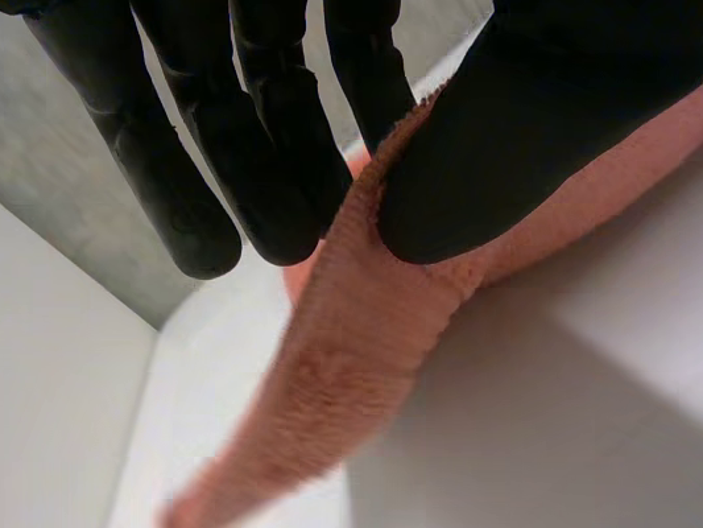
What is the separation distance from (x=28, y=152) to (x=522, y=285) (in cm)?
57.3

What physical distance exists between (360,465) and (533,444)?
83 millimetres

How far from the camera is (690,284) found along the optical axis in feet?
0.59

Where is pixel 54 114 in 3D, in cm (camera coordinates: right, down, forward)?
(-33.1, -16.7, 56.9)

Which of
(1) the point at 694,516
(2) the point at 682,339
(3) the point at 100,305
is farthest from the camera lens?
(3) the point at 100,305

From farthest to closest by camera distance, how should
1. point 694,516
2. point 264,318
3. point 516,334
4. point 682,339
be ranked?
point 264,318 → point 516,334 → point 682,339 → point 694,516

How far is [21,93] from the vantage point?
1.822ft

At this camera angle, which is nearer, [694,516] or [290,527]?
[694,516]

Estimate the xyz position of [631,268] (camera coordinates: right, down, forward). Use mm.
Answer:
(108, 2, 202)

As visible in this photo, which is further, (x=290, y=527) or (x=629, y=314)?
(x=290, y=527)

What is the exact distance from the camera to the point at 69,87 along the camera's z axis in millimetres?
563

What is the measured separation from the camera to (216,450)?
331 mm

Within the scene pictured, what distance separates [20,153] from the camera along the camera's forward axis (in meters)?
0.57

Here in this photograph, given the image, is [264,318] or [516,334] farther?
[264,318]

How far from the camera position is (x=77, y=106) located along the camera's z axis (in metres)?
0.57

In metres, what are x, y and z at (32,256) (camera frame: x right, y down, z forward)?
(-0.344, -0.008, 0.548)

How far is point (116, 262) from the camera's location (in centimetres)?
63.5

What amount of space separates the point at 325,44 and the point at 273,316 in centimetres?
35.2

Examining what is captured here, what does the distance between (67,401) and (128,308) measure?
21.6cm

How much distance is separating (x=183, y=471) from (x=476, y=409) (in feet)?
0.74

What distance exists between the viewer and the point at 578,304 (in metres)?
0.21

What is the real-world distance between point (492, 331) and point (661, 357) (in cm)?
7.1

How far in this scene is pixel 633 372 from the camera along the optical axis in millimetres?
172
